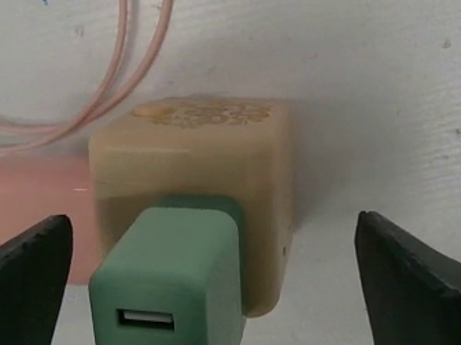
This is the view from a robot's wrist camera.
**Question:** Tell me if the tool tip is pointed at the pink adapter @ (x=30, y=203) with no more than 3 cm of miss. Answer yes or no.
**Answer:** No

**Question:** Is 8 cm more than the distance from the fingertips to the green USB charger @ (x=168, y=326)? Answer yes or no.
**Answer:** Yes

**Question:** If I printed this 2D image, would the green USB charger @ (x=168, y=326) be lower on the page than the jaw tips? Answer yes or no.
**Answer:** Yes

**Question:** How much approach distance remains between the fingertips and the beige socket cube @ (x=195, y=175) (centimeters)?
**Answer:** 0.6

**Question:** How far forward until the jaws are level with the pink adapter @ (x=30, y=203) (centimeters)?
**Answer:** 1.8

